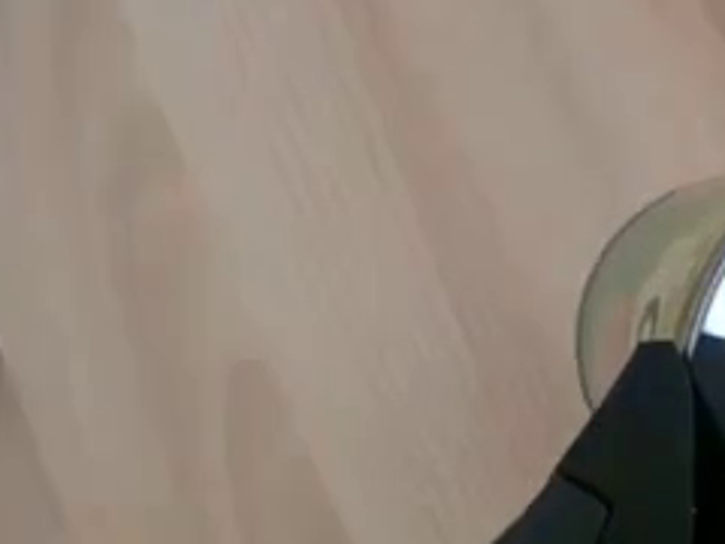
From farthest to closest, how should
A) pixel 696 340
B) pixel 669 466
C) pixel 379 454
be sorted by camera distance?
1. pixel 379 454
2. pixel 696 340
3. pixel 669 466

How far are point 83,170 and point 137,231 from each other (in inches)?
1.02

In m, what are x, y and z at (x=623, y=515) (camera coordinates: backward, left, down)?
(-0.065, -0.017, 0.016)

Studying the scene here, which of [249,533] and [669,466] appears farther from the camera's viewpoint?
[249,533]

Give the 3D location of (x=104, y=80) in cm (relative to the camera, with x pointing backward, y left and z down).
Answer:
(-33.8, 7.9, -6.1)

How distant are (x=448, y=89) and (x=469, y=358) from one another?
0.089m

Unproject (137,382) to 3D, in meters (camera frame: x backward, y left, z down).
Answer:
(-0.323, 0.065, 0.033)

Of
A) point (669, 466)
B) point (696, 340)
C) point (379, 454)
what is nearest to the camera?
point (669, 466)

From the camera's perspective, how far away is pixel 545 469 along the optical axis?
12.07 inches

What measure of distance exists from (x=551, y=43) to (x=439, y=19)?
0.039 meters

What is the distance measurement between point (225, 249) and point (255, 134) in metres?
0.038

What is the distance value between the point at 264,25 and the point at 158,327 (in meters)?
0.102

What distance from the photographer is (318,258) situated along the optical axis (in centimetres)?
32.3

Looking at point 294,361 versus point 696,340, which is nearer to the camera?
point 696,340

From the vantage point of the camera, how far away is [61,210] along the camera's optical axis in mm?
333

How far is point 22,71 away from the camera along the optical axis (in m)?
0.342

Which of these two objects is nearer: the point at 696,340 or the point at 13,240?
the point at 696,340

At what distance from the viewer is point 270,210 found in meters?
0.327

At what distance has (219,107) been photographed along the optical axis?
333mm

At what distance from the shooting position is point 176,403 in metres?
0.321

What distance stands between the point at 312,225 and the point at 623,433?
252 millimetres

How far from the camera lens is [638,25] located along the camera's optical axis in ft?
1.105

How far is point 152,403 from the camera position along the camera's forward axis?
32.2 centimetres
